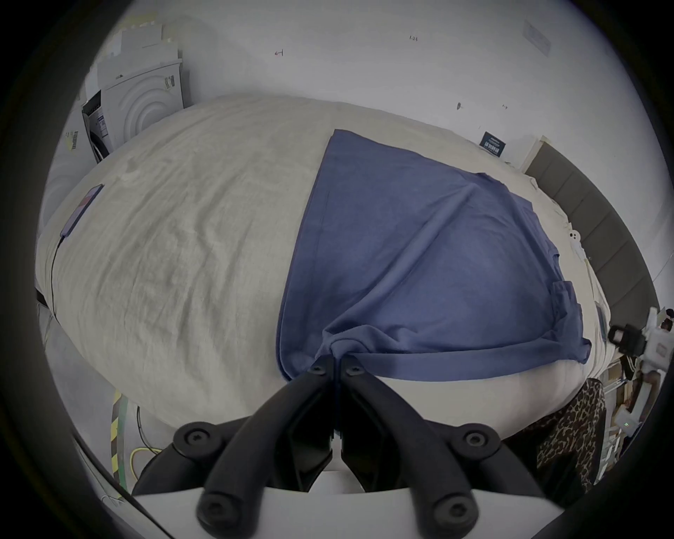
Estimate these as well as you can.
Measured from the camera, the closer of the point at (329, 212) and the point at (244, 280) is the point at (244, 280).
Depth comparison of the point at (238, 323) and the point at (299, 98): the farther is the point at (299, 98).
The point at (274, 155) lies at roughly 295 mm from the camera.
